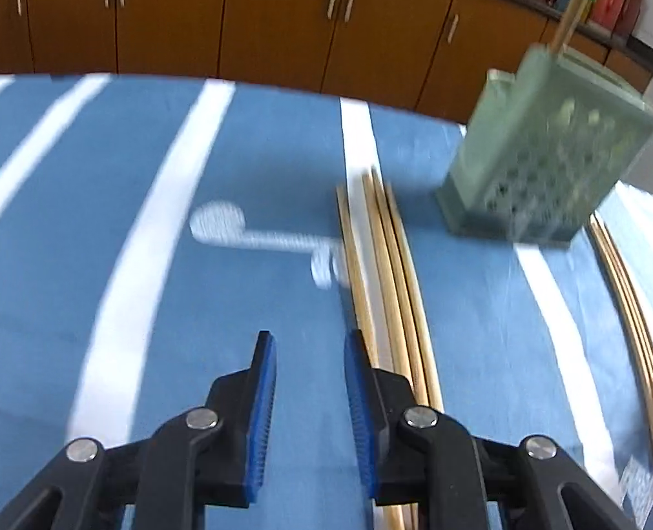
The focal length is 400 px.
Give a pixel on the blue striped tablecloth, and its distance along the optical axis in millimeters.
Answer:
(54, 278), 180 millimeters

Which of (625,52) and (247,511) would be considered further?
(625,52)

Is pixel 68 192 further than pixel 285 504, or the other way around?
pixel 68 192

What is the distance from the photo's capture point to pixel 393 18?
115.9 centimetres

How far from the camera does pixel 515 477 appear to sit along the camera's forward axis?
0.067 meters

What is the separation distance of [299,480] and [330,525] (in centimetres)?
2.4

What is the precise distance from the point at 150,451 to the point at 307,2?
4.475 ft

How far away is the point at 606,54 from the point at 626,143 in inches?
64.96

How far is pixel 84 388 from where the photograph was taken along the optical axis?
0.149 m

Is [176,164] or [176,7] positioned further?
[176,7]

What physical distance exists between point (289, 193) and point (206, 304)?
0.105 metres

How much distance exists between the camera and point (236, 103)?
0.330m

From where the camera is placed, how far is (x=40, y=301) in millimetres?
169

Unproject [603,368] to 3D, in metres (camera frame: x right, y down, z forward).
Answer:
(0.194, 0.075, 0.222)

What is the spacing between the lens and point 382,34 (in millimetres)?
1207

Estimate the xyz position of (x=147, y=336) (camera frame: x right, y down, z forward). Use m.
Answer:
(-0.086, 0.035, 0.176)

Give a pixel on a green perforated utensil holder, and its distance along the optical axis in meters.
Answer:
(545, 155), 0.222 meters

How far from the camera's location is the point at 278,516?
13.7 cm

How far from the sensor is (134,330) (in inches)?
6.90
